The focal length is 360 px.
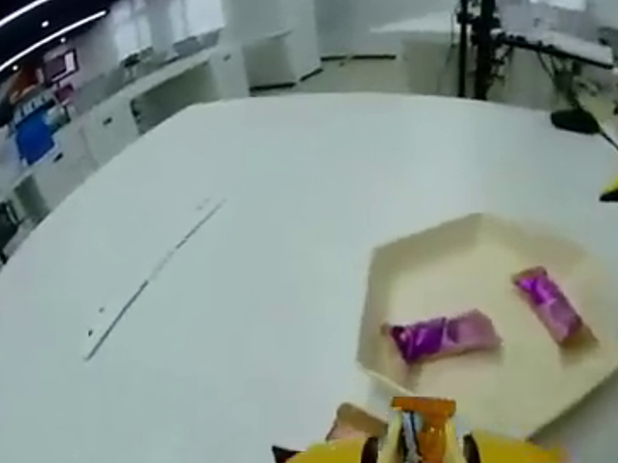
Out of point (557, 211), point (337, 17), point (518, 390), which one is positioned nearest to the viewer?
point (518, 390)

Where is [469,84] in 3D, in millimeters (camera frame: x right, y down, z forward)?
(747, -774, 1589)

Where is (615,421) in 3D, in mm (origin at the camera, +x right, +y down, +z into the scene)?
(206, 131, 156)

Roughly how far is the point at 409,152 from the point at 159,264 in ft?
1.25

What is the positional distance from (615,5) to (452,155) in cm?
422.9

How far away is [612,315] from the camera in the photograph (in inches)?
7.71

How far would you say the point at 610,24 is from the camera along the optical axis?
2.44 meters

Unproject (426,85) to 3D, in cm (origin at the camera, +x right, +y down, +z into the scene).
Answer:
(68.6, -95.1, 209.1)

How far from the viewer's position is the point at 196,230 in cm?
47.4

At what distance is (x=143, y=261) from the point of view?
0.46m

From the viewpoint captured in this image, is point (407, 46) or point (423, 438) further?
point (407, 46)

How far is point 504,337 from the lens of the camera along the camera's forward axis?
0.779 feet

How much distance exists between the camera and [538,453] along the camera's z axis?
0.219 ft

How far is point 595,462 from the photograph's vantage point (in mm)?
142

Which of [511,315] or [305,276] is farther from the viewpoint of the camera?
[305,276]

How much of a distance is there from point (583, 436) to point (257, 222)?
0.41 meters

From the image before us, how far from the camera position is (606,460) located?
138mm

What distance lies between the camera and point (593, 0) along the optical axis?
2.44m

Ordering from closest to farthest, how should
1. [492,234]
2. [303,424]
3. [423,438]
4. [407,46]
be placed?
[423,438], [303,424], [492,234], [407,46]

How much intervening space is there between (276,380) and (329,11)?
499.9cm

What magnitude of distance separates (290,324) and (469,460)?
0.24m

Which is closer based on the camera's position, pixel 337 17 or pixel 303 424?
pixel 303 424

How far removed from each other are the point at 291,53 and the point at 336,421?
13.919ft
